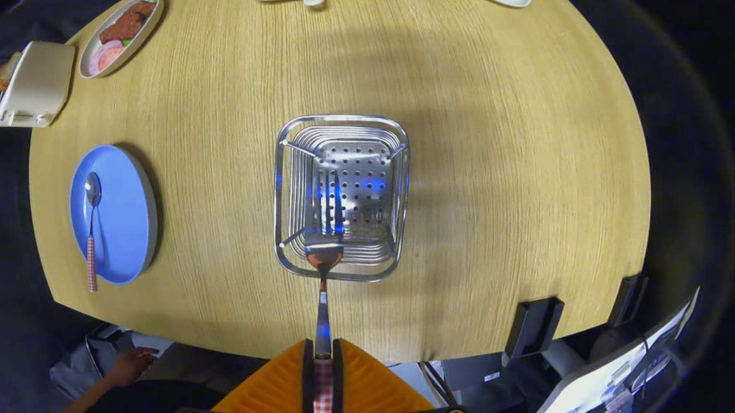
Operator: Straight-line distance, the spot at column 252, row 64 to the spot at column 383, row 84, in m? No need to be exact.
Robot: Estimated: 0.14 meters.
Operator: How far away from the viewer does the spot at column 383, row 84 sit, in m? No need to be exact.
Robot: Maybe 0.24 meters.
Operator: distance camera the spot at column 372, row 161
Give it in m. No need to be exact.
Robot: About 0.23 meters from the camera.
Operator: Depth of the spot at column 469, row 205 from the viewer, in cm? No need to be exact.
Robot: Approximately 24 centimeters.
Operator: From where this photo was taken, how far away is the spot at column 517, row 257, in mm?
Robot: It's roughly 245 millimeters from the lens.
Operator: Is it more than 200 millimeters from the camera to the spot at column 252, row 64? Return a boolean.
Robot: true
